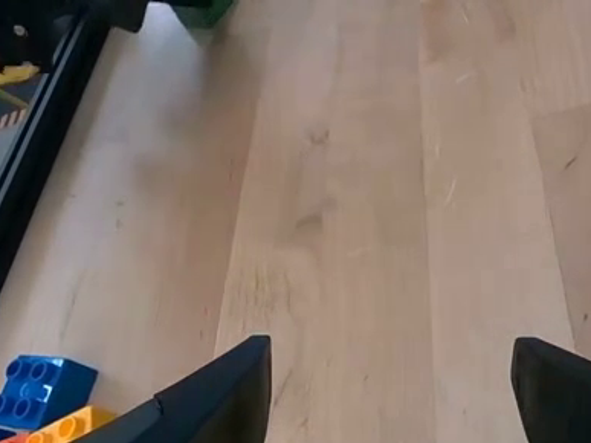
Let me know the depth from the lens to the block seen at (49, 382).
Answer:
Close to 210 millimeters.
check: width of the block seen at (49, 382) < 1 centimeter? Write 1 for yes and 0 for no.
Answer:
0
